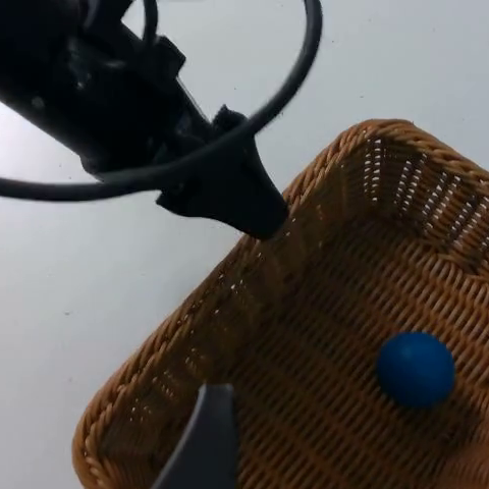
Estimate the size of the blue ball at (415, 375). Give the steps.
Physical span ≈ 4.4 cm
Endpoints: (415, 332), (415, 406)
Apparent span = 406 - 332 = 74 px
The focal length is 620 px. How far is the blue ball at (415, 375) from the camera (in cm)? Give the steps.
Distance from the camera = focal length · physical span / apparent span = 620 · 4.4 / 74 = 36.9 cm
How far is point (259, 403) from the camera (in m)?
0.388
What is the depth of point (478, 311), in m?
0.406
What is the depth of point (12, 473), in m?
0.381
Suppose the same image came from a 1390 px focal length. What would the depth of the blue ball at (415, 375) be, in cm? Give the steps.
Distance from the camera = focal length · physical span / apparent span = 1390 · 4.4 / 74 = 82.6 cm
